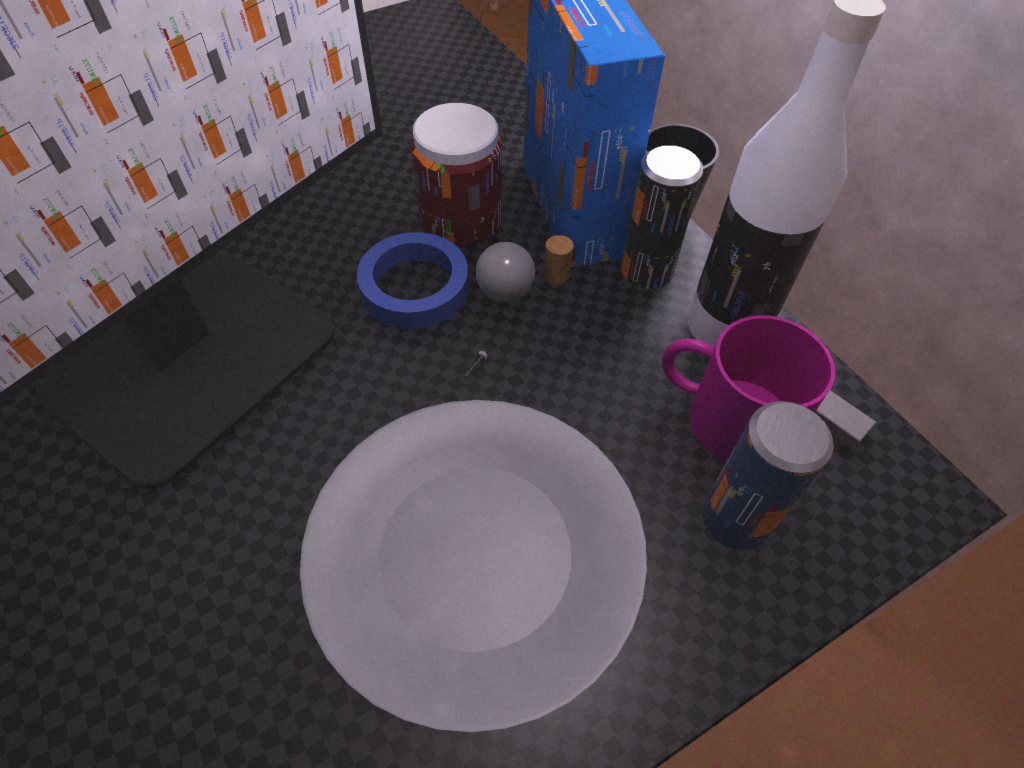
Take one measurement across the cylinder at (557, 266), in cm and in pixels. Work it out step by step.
True size ≈ 4.7 cm
Edges: (556, 283), (560, 235)
Size in the image = √((560 - 556)² + (283 - 235)²) = 48 px
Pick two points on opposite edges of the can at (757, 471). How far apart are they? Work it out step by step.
True size ≈ 5.0 cm
Edges: (732, 452), (796, 500)
Size in the image = √((796 - 732)² + (500 - 452)²) = 80 px
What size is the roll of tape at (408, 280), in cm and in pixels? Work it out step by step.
True size ≈ 10.4 cm
Edges: (357, 280), (467, 280)
Size in the image = 467 - 357 = 110 px
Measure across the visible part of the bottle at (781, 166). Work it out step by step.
True size ≈ 7.4 cm
Edges: (744, 148), (837, 194)
Size in the image = √((837 - 744)² + (194 - 148)²) = 104 px
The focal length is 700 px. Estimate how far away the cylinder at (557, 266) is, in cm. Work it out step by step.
Distance from the camera = focal length · true size / size in the image = 700 · 4.7 / 48 = 68.5 cm
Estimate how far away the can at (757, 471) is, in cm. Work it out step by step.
Distance from the camera = focal length · true size / size in the image = 700 · 5.0 / 80 = 43.8 cm
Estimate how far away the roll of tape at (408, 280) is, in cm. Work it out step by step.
Distance from the camera = focal length · true size / size in the image = 700 · 10.4 / 110 = 66.2 cm
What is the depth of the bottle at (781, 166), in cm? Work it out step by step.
Distance from the camera = focal length · true size / size in the image = 700 · 7.4 / 104 = 49.8 cm
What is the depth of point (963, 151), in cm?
77.1
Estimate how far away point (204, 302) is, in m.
0.66
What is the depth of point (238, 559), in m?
0.53
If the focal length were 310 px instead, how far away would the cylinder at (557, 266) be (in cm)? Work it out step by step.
Distance from the camera = focal length · true size / size in the image = 310 · 4.7 / 48 = 30.4 cm
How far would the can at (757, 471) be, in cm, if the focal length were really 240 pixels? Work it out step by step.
Distance from the camera = focal length · true size / size in the image = 240 · 5.0 / 80 = 15.0 cm
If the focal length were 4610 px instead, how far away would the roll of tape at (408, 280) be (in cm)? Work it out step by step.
Distance from the camera = focal length · true size / size in the image = 4610 · 10.4 / 110 = 435.9 cm
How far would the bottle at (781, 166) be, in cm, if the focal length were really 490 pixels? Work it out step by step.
Distance from the camera = focal length · true size / size in the image = 490 · 7.4 / 104 = 34.9 cm
